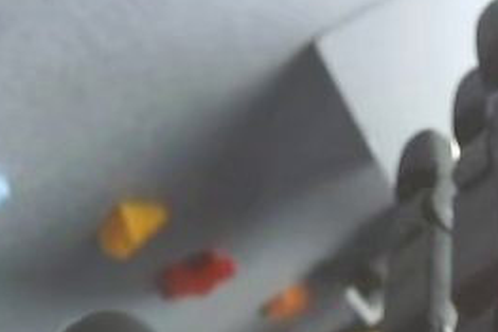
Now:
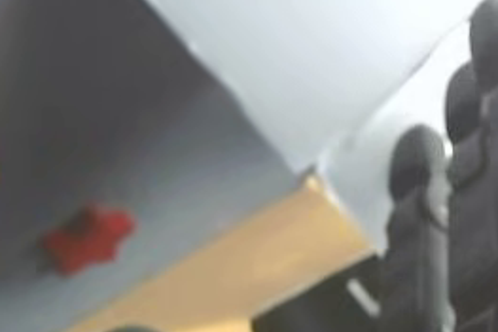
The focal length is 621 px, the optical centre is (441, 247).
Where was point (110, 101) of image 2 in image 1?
[270, 180]
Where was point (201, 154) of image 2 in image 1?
[307, 226]
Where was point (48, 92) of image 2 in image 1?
[234, 166]
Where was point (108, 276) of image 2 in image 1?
[192, 305]
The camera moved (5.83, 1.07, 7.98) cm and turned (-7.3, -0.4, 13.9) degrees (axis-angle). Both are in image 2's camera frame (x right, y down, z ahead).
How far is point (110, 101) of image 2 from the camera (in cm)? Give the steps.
In image 1: (270, 180)
Lens distortion: small
Corrected for the turn = (270, 180) rotated by (7.3, 0.4, -13.9) degrees = (251, 143)
Shift in x = 251 - 110 = 141 px
Pixels from centre = 251 - 441 = -190 px
Depth = (focal length · move right - pixels from centre · move ahead) / shift = (621 · 5.83 - (-190) · 7.98) / 141 = (3620.43 - (-1516.2)) / 141 = 5136.63 / 141 = 36.4 cm
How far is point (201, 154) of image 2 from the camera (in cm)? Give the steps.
In image 1: (307, 226)
Lens distortion: small
Corrected for the turn = (307, 226) rotated by (7.3, 0.4, -13.9) degrees = (300, 180)
Shift in x = 300 - 201 = 99 px
Pixels from centre = 300 - 441 = -141 px
Depth = (focal length · move right - pixels from centre · move ahead) / shift = (621 · 5.83 - (-141) · 7.98) / 99 = (3620.43 - (-1125.18)) / 99 = 4745.61 / 99 = 47.9 cm
